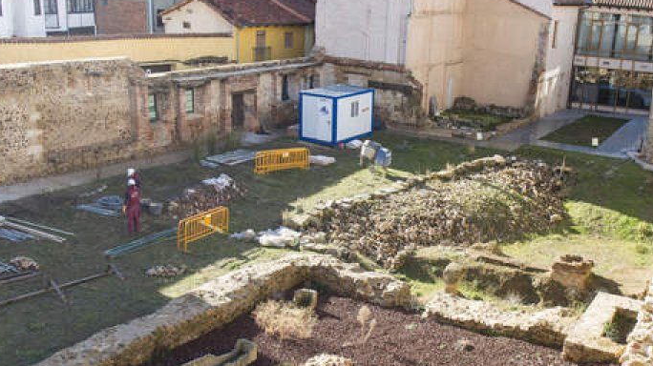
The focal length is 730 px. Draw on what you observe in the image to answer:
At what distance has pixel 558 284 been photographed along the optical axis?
53.8 feet

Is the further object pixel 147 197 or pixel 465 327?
pixel 147 197

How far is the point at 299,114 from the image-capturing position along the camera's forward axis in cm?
2956

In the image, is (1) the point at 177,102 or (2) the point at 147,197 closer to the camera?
(2) the point at 147,197

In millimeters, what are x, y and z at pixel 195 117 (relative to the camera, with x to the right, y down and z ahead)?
(-4609, -2323, 26645)

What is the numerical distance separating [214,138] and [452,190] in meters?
8.77

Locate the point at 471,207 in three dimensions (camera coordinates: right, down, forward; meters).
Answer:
(4.35, 0.73, 21.63)

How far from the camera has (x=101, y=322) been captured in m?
13.9

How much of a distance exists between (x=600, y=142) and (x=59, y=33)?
3048 centimetres

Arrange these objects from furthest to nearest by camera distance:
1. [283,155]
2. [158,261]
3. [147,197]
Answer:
[283,155] → [147,197] → [158,261]

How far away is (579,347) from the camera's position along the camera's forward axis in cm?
1240

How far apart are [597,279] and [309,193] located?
8.94 metres

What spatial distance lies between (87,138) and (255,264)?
9.66 metres

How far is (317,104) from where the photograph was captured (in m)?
27.8

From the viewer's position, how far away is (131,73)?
964 inches

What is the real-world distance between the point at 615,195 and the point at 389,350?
562 inches

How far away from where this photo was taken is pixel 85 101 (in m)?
23.3

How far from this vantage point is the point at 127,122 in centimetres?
2470

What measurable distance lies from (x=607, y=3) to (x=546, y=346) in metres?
27.1

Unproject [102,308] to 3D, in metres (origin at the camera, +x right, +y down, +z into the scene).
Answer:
(-4.25, 2.41, 14.54)

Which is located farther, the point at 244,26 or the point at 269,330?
the point at 244,26

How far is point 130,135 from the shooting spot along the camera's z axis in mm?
24854

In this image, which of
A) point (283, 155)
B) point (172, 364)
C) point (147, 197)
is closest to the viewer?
point (172, 364)
